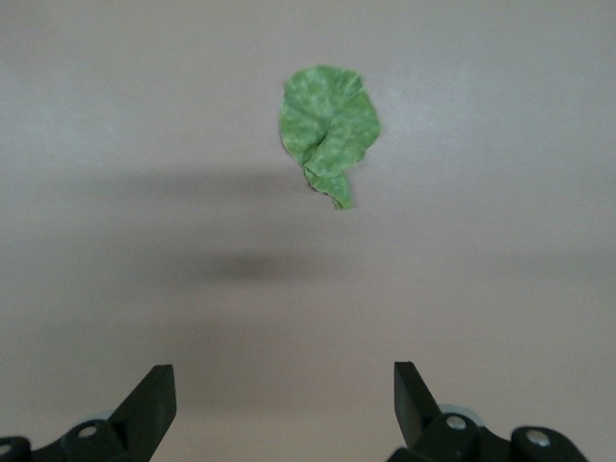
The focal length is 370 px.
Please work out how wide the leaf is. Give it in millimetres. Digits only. 101
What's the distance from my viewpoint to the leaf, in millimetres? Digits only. 390
